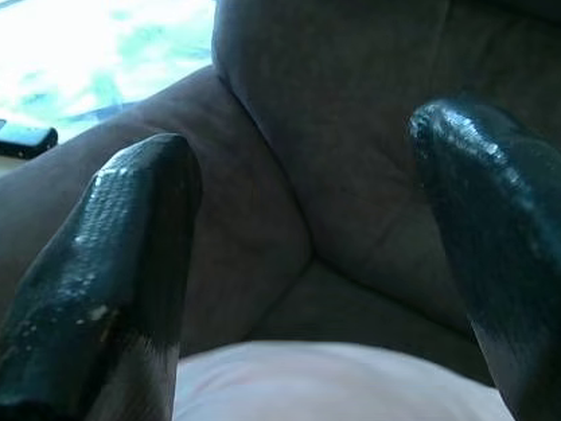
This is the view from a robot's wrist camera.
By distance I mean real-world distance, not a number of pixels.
The distance from the spot at (534, 102) to the spot at (355, 10) is 7 inches.
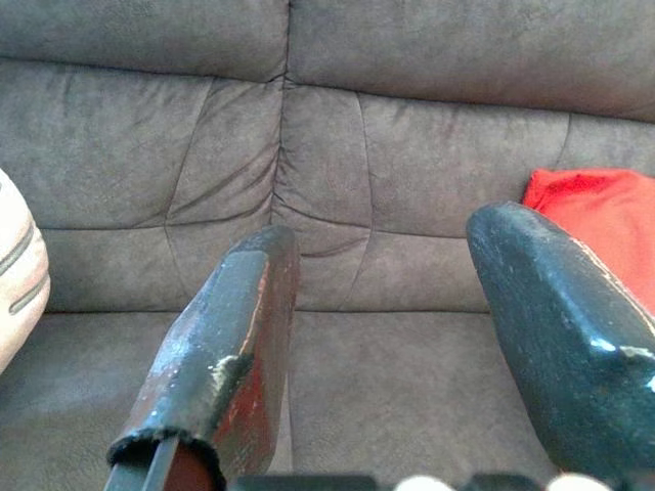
The distance from the spot at (600, 207) to the spot at (398, 452) is 17 inches.
